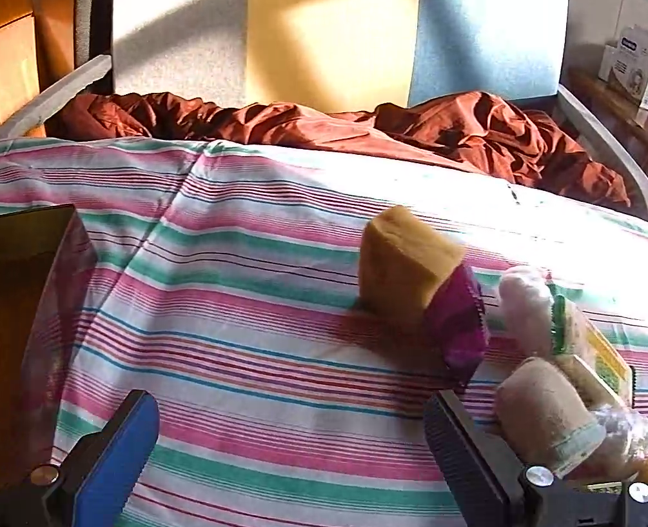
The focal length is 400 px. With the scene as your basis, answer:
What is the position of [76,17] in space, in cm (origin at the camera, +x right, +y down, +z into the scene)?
(-69.6, -73.7, 82.0)

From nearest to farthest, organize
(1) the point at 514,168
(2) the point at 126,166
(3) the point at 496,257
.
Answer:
(3) the point at 496,257 → (2) the point at 126,166 → (1) the point at 514,168

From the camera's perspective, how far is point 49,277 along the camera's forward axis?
206mm

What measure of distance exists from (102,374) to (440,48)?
0.892 m

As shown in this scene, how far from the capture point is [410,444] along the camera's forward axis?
211 millimetres

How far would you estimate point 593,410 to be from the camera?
0.674ft

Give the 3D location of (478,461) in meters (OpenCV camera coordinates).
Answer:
(0.036, 0.044, 0.078)

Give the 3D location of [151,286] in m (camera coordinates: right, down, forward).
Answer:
(-0.133, 0.017, 0.285)

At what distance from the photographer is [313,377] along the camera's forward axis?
9.38 inches

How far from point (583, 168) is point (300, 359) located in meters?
0.579

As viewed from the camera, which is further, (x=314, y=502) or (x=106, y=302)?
(x=106, y=302)

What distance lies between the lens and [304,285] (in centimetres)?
29.0

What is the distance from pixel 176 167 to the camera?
0.392 m

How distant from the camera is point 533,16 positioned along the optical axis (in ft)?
2.317

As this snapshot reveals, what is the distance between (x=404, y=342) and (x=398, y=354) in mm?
11

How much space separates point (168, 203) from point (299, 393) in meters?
0.224

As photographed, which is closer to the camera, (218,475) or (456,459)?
(456,459)

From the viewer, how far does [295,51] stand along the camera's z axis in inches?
32.20

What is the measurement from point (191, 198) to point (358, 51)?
64.4cm

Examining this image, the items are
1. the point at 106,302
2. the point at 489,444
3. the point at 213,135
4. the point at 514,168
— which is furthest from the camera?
the point at 514,168

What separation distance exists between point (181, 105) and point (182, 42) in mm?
464

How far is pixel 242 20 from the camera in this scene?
2.557 feet

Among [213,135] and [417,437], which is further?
[213,135]
